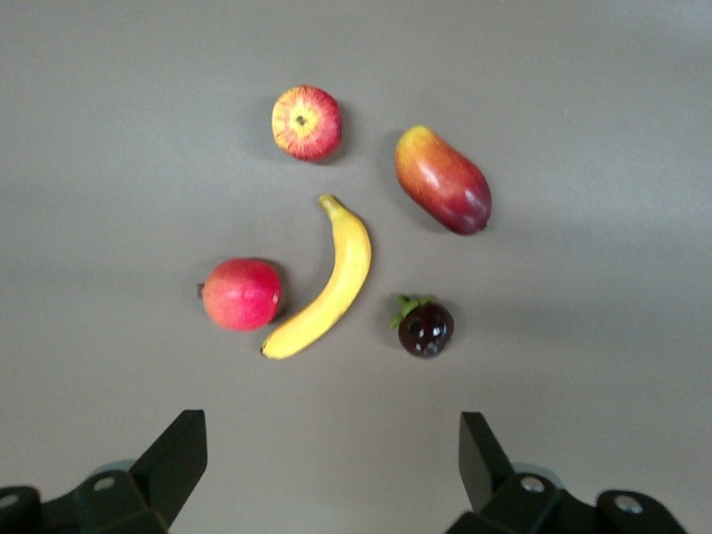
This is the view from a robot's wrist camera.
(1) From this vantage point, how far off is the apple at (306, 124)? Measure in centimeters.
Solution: 40.2 centimeters
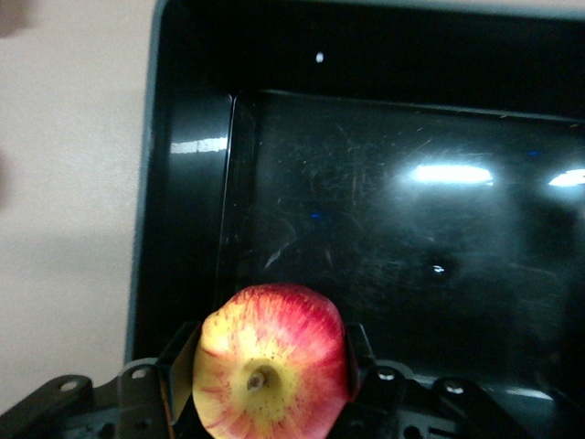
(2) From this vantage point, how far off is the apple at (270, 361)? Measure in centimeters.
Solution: 13.2 centimeters
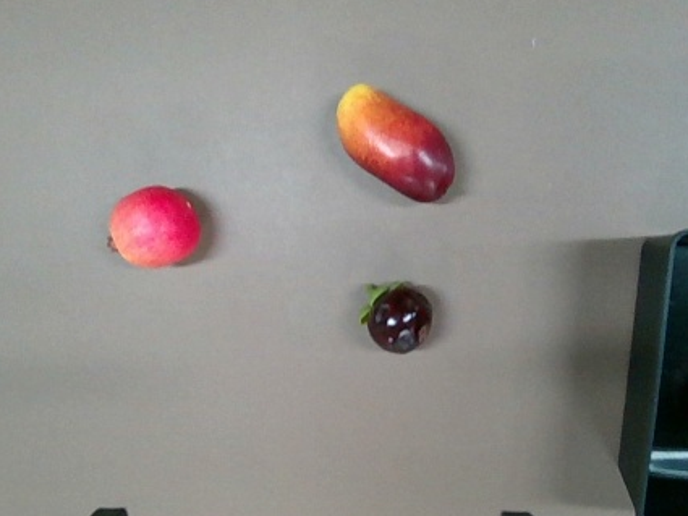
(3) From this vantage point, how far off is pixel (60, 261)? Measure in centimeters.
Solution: 64.8 centimeters
